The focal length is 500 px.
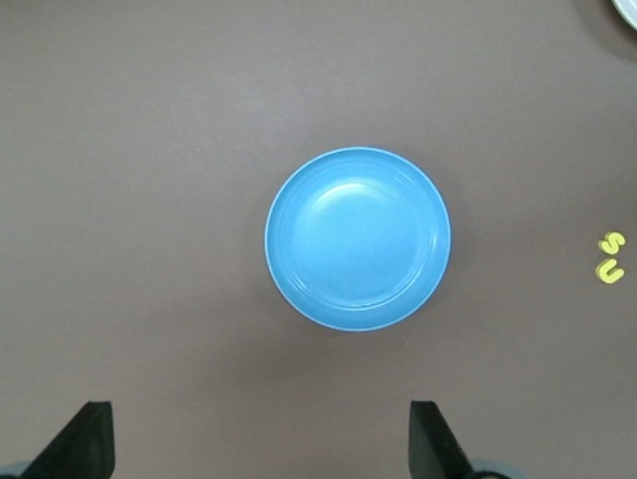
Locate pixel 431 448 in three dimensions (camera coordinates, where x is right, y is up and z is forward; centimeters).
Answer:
(2.8, -5.1, 12.6)

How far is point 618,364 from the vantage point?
59.0 cm

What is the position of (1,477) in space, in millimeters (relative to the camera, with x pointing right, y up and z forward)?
(-70, -52, 108)

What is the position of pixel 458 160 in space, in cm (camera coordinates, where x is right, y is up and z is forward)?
(15.2, 8.7, 55.3)

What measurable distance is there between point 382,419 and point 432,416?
18.81 inches

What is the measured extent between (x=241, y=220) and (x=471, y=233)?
0.254m

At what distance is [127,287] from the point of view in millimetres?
559

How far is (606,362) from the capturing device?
0.589 metres

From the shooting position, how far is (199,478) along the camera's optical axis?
59.1 cm

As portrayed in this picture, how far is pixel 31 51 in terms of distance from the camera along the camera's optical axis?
0.521 metres

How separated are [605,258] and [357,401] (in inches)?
12.61

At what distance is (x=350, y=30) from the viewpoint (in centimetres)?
53.0

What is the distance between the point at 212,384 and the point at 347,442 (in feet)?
0.557

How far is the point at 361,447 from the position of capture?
0.592 meters

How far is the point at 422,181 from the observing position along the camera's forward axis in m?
0.532

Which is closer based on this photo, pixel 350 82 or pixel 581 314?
pixel 350 82

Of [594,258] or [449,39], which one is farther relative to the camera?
[594,258]

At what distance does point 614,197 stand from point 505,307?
168 millimetres

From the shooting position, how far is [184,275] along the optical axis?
559mm

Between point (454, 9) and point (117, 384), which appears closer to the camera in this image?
point (454, 9)

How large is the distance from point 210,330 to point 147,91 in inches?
10.76
